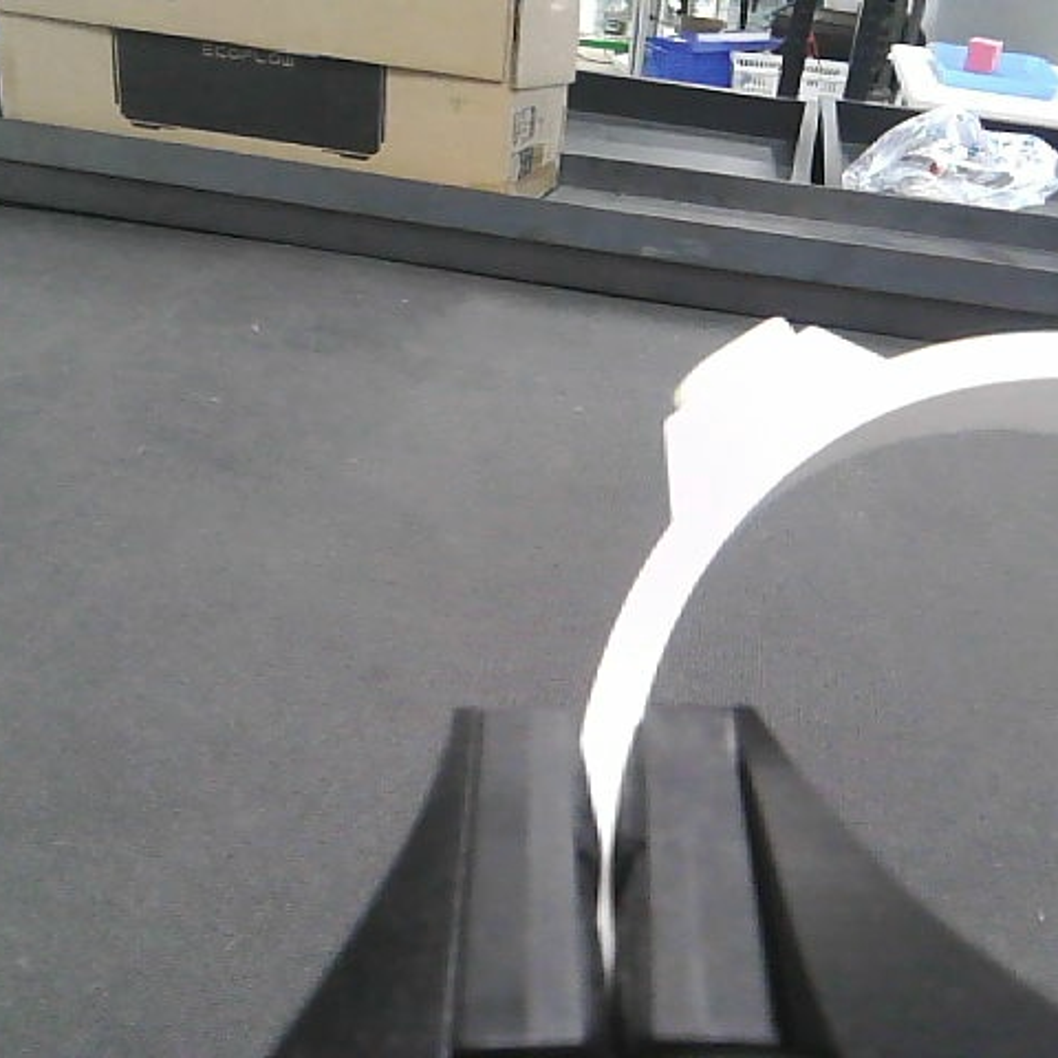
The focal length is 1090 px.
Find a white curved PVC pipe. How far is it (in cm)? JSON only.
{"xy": [783, 397], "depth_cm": 14.7}
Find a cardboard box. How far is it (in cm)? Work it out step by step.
Location: (175, 89)
Opposite edges: (2, 69), (557, 142)
Size in pixels = √((557 − 2)² + (142 − 69)²) = 560 px
Physical size ≈ 50.9 cm
Depth = focal length × physical size / size in pixels = 1090 × 50.9 / 560 = 99.1 cm
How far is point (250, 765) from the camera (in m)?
0.482
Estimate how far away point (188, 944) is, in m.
0.407
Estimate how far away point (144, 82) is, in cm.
98.3
